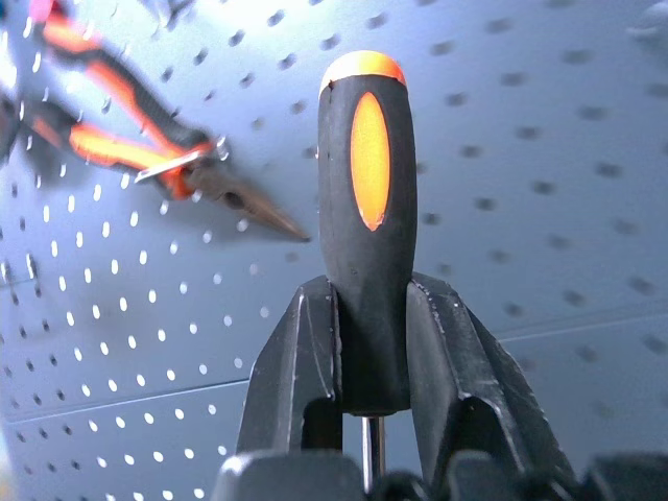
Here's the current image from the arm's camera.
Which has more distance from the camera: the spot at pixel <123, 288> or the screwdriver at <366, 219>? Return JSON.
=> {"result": "spot at pixel <123, 288>"}
